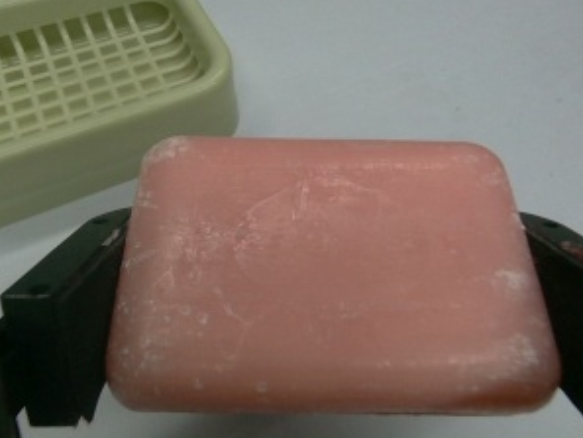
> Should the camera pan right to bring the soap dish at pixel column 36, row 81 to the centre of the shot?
no
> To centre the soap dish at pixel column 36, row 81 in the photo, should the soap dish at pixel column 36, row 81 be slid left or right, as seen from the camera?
right
